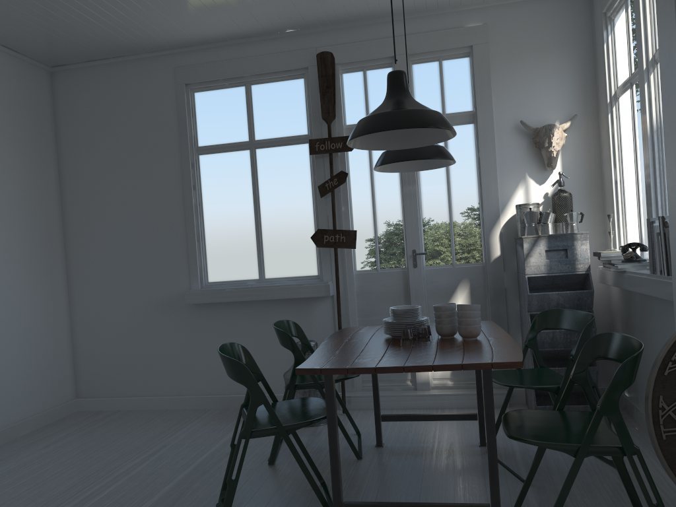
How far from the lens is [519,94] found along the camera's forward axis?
531 cm

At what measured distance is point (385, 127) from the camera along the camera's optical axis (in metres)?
3.20

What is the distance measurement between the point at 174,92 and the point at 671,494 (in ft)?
17.7

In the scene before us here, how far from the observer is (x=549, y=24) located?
5246 millimetres

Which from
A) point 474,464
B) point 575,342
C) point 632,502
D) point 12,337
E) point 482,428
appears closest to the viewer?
point 632,502

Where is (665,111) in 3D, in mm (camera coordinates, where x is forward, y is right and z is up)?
(3139, 1758, 816)

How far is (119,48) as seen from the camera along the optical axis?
5817mm

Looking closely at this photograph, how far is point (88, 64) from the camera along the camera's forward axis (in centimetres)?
612

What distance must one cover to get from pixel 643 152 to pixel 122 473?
14.2 feet

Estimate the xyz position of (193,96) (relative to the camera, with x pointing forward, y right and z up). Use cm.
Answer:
(598, -148, 171)

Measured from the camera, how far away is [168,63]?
19.6 feet

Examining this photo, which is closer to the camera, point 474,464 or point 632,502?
point 632,502

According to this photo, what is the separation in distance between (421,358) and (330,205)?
291 cm

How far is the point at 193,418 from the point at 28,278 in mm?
2114

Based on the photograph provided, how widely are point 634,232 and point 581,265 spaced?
0.48 meters

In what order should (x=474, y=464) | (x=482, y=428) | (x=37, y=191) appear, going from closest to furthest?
(x=474, y=464) → (x=482, y=428) → (x=37, y=191)

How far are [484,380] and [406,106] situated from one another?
156 centimetres

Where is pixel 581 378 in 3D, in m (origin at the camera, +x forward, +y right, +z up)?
(3.08, 1.28, -0.60)

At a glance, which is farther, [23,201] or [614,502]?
[23,201]

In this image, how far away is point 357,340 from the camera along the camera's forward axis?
375 centimetres

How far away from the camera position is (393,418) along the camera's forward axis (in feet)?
14.5

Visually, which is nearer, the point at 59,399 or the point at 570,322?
the point at 570,322

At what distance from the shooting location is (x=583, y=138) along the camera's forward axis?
17.1 ft
